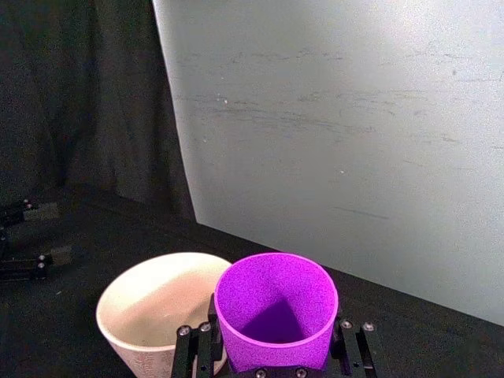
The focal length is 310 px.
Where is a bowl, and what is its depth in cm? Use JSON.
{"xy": [158, 307], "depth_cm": 33.9}
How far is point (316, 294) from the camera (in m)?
0.149
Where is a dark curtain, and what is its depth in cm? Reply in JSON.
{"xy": [79, 102], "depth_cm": 79.1}
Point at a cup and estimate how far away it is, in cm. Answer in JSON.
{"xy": [276, 309], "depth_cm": 16.0}
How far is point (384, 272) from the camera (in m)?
0.724
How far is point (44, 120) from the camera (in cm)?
74.8
